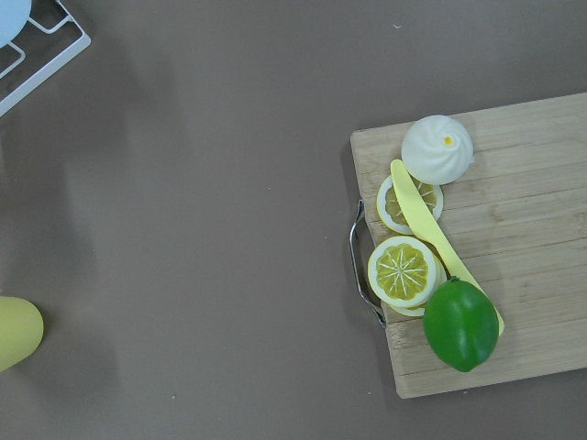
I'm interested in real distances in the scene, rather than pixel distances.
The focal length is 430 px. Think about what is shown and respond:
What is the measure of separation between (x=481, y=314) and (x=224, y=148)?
0.264m

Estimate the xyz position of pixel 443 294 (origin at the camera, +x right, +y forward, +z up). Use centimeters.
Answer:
(11.8, 33.6, -5.7)

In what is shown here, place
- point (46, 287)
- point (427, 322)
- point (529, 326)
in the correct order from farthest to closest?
point (46, 287) → point (529, 326) → point (427, 322)

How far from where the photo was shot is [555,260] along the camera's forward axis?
1.226ft

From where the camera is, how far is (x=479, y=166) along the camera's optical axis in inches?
15.14

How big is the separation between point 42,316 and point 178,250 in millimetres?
138

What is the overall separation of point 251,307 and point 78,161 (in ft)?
0.710

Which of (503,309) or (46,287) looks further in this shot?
(46,287)

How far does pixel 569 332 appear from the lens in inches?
14.41

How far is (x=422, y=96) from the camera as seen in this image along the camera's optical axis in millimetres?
406

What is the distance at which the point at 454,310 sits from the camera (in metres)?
0.326

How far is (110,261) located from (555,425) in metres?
0.423

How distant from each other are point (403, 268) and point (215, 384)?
19.4cm

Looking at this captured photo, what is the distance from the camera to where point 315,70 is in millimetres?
412

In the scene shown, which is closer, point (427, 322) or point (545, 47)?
point (427, 322)

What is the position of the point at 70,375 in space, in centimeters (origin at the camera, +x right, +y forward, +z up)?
(-20.2, 38.4, -13.8)

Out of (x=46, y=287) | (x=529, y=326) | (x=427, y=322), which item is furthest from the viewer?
(x=46, y=287)

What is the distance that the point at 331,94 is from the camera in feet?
1.340

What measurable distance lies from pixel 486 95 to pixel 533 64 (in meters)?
0.055

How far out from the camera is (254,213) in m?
0.398

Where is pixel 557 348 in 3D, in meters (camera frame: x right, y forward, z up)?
(0.226, 0.365, -0.108)

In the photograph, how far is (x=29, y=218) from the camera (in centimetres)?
40.2

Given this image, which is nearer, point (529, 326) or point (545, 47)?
point (529, 326)
